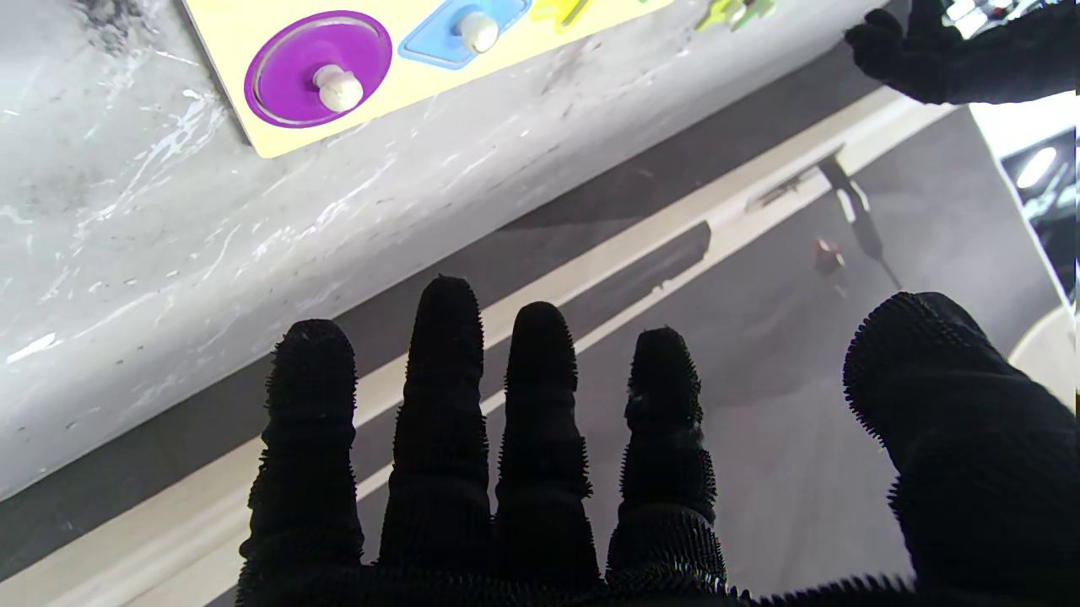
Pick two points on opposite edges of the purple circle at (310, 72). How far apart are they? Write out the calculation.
Real size ≈ 4.9 cm
Edge pixels: (247, 102), (389, 36)
Size in pixels = sqrt((389 - 247)^2 + (102 - 36)^2) = 157 px
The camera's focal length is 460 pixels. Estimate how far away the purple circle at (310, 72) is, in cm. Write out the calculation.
Distance = focal length * real size / size in pixels = 460 * 4.9 / 157 = 14.4 cm
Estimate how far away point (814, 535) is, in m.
0.63
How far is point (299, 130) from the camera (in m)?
0.17
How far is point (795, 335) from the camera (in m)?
0.67
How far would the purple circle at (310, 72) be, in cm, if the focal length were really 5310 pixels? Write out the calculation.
Distance = focal length * real size / size in pixels = 5310 * 4.9 / 157 = 165.7 cm
